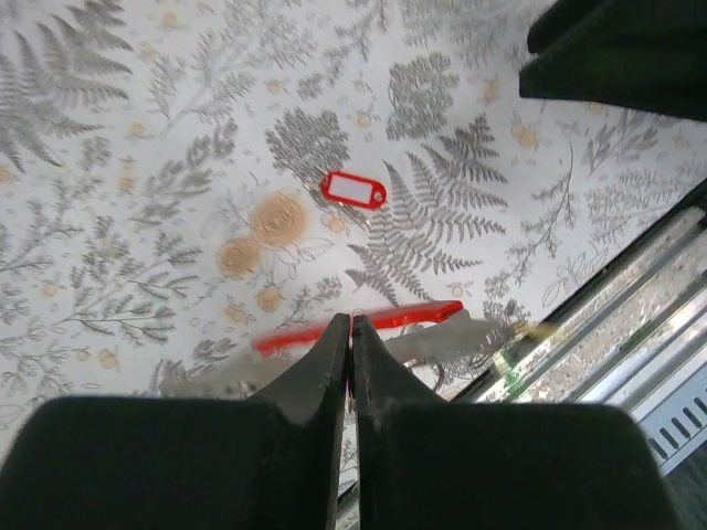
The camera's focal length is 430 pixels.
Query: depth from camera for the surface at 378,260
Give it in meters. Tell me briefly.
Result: 0.314 meters from the camera.
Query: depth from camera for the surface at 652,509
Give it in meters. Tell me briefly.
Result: 0.030 meters from the camera.
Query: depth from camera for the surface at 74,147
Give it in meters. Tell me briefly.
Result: 0.319 meters from the camera.
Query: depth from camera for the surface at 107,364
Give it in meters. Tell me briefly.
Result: 0.311 meters from the camera.
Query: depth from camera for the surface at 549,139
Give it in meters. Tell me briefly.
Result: 0.318 meters from the camera.
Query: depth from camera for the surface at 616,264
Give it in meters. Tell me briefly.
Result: 0.314 meters from the camera.
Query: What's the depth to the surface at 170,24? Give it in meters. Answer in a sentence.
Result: It's 0.324 meters away.
